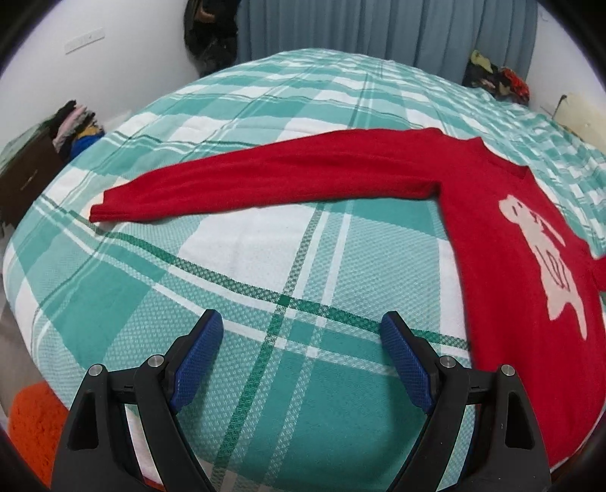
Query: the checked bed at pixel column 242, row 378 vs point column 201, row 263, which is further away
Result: point column 201, row 263
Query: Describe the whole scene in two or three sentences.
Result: A red long-sleeved top with a pale animal-shaped design lies spread out on a bed with a green and white checked cover. Two black gripper fingers with blue pads reach in from the bottom of the view. Around the bed are piles of clothes or fabric, white walls and a grey-blue curtain at the back.
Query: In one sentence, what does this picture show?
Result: It shows a gripper's view of a red long-sleeved top laid out on a bed with a green and white checked cover.
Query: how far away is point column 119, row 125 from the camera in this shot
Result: roughly 0.306 m
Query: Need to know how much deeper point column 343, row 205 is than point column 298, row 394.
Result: roughly 0.080 m
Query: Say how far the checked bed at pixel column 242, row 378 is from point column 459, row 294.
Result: roughly 0.136 m
